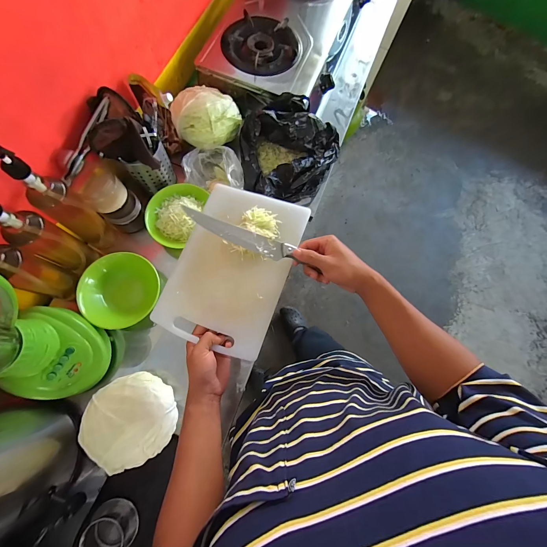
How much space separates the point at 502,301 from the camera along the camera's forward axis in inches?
60.52

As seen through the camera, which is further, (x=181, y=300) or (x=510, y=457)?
(x=181, y=300)

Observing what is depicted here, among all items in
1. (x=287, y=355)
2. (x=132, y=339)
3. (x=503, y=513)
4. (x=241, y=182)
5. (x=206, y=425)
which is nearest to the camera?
(x=503, y=513)

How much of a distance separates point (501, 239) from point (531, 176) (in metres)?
0.484

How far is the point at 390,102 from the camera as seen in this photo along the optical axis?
6.045 ft

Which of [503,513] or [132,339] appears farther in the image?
[132,339]

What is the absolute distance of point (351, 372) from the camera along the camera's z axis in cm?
47.3

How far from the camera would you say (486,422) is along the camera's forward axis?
0.306m

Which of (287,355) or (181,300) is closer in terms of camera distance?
(181,300)

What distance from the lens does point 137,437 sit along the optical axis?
0.502 metres

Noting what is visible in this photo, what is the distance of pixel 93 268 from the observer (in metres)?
0.579

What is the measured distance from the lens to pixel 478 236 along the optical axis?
162.5cm

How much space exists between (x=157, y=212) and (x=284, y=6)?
85.6cm

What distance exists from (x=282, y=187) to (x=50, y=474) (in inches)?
30.42

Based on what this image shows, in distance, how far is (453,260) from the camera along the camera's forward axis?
1.578m

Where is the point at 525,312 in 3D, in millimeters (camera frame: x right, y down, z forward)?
(1458, 227, 1532)

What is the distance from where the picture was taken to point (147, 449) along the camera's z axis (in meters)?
0.515

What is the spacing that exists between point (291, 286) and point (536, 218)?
64.45 inches

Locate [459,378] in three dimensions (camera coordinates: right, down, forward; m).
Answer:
(0.261, 0.147, 0.372)

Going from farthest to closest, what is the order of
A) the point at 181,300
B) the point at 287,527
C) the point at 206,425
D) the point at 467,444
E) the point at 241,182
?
the point at 241,182 > the point at 181,300 > the point at 206,425 > the point at 467,444 > the point at 287,527

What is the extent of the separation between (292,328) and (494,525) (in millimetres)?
1219

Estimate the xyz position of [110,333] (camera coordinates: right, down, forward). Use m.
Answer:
(-0.395, 0.147, 0.642)

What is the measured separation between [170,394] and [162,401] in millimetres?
29
